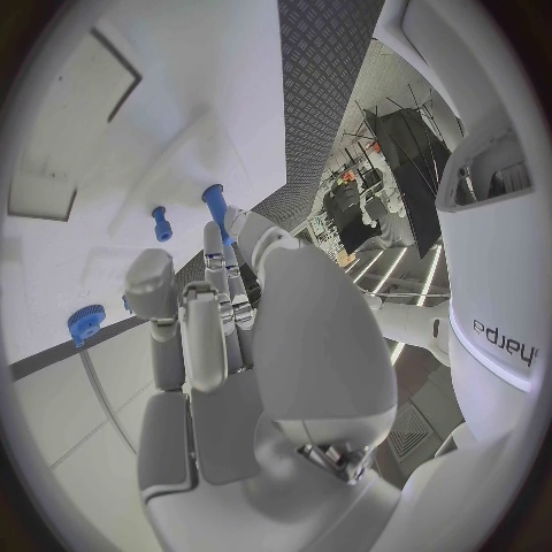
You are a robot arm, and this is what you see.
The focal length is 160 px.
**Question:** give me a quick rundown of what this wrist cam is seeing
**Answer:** A pale grey and white robot hand is reaching toward a white work surface with several blue parts on it, including peg-like pieces and a round ridged one. A white robot arm with lettering on it is on the right. Behind it there's an indoor space with bright strips of light, black panels and assorted equipment.

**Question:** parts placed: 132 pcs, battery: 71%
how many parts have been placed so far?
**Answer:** 132 parts have been placed so far.

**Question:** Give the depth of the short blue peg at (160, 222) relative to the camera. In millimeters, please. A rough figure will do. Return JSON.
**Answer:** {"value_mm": 96}

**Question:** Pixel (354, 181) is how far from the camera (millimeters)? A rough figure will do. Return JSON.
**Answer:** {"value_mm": 1346}

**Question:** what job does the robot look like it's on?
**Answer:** It seems to be picking up or handling small blue parts on a white surface.

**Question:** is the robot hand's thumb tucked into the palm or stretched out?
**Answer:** stretched out

